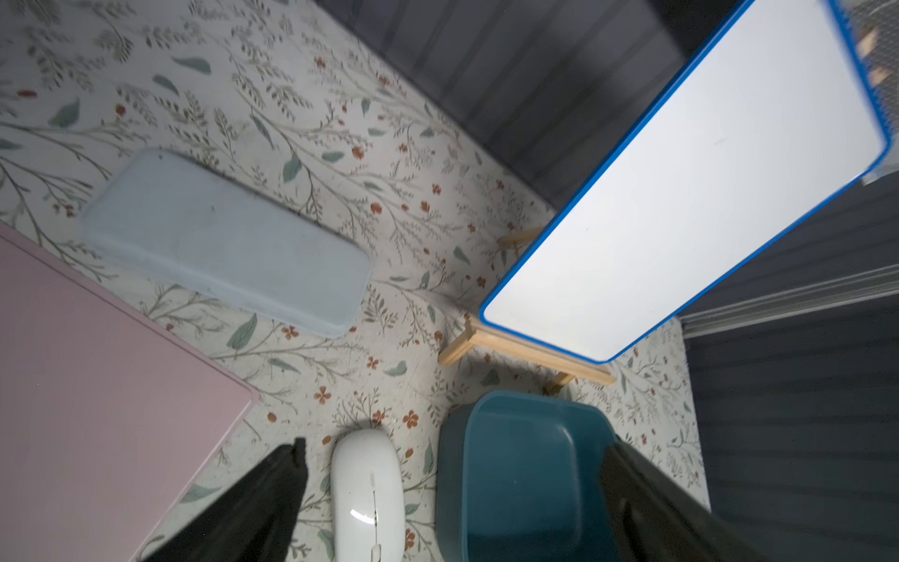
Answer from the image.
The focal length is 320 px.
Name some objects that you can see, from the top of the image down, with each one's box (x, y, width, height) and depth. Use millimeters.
whiteboard with blue frame: [480, 0, 411, 363], 215 mm
light blue case: [79, 149, 292, 188], 242 mm
teal plastic bin: [436, 391, 183, 171], 375 mm
white computer mouse: [331, 429, 74, 133], 258 mm

